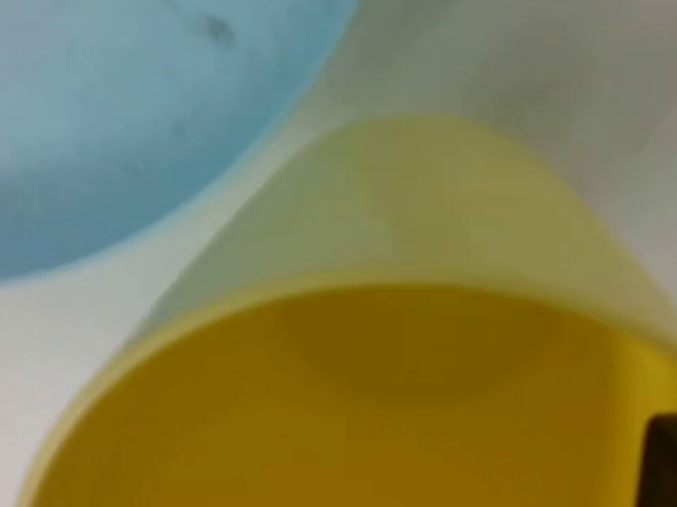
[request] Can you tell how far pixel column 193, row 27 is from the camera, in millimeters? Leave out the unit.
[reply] 187
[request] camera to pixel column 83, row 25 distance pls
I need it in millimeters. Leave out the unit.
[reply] 190
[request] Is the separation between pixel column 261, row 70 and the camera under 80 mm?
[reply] No.
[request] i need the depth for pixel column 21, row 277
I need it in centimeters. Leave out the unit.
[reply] 20.3
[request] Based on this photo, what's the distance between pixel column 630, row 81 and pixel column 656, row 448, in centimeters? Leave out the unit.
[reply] 9.1
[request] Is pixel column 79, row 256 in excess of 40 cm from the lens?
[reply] No.
